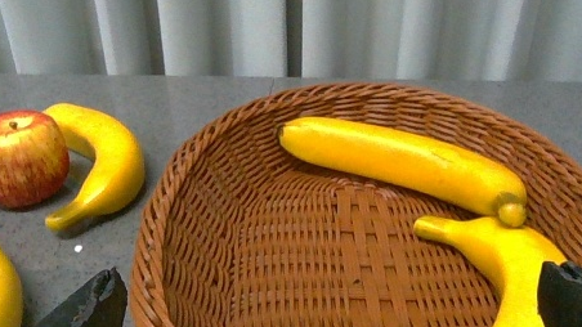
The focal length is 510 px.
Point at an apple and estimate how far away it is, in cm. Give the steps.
Position in the image: (14, 149)
Edge pixels: (8, 112), (28, 205)
Span in the image = sqrt((28 - 8)**2 + (205 - 112)**2) = 95 px
Real span ~ 7.2 cm
Distance = focal length * real span / span in the image = 510 * 7.2 / 95 = 38.7 cm
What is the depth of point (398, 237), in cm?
34.4
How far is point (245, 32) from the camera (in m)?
0.636
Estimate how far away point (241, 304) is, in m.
0.291
